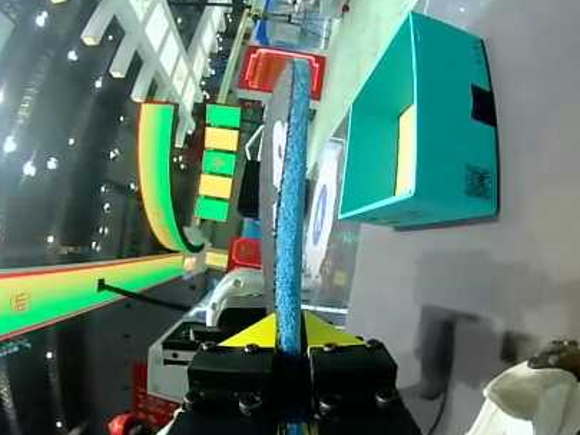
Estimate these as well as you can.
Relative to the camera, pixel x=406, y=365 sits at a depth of 50.3 cm.
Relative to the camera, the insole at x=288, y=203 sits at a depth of 9.2 cm.
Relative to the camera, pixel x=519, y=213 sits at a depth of 29.8 cm.
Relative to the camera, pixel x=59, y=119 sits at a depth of 452.4 cm.
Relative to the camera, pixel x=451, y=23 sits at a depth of 45.9 cm.
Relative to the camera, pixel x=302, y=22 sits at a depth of 670.2 cm.
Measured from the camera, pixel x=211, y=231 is 837.6 cm away.
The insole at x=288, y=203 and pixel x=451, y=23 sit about 62.6 cm from each other.
